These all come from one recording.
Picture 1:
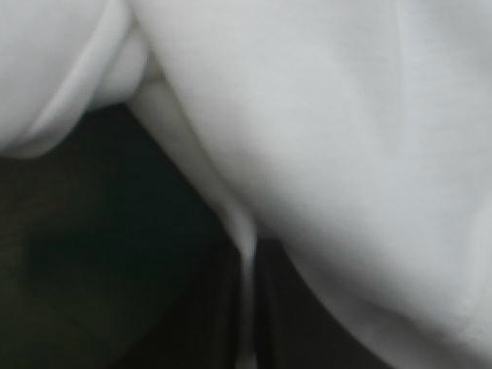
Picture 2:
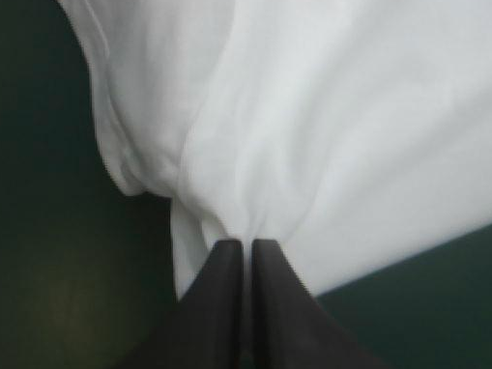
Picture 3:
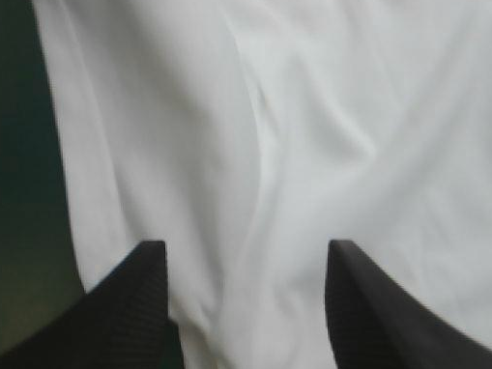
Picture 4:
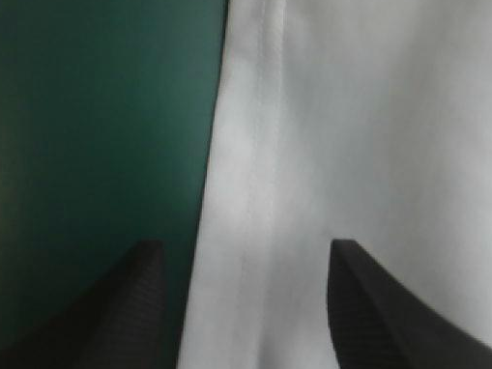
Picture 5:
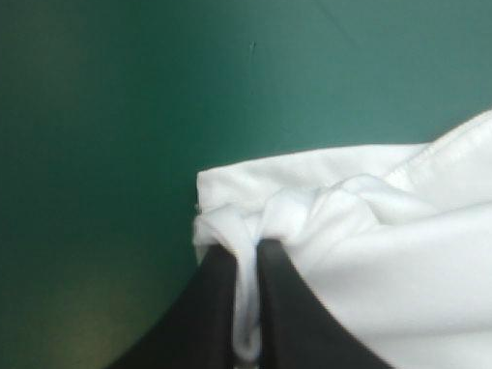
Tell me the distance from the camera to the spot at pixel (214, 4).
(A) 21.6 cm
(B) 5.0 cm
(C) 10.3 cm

(A) 21.6 cm

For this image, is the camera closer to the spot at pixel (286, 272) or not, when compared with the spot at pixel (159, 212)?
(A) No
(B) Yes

(B) Yes

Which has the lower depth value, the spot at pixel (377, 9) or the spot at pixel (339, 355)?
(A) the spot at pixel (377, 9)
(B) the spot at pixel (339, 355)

(B) the spot at pixel (339, 355)

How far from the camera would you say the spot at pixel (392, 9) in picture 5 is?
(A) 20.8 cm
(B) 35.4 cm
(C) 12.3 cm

(A) 20.8 cm

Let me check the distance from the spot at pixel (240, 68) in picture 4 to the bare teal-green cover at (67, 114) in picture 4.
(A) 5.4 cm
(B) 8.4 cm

(A) 5.4 cm

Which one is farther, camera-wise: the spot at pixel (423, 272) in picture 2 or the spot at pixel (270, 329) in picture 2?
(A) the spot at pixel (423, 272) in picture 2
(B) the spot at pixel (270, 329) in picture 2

(A) the spot at pixel (423, 272) in picture 2

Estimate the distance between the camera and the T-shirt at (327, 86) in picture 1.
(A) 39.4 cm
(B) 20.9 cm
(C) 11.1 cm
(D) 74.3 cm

(C) 11.1 cm

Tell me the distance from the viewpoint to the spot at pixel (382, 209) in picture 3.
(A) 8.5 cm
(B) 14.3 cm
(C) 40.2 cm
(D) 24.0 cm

(D) 24.0 cm

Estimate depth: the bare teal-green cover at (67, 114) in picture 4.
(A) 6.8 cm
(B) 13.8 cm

(B) 13.8 cm

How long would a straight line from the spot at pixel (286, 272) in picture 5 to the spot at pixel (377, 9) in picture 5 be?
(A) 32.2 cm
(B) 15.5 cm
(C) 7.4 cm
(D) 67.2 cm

(B) 15.5 cm

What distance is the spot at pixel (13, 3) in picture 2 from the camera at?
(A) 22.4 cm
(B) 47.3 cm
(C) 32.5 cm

(A) 22.4 cm

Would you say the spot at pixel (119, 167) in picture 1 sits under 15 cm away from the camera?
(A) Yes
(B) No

(A) Yes

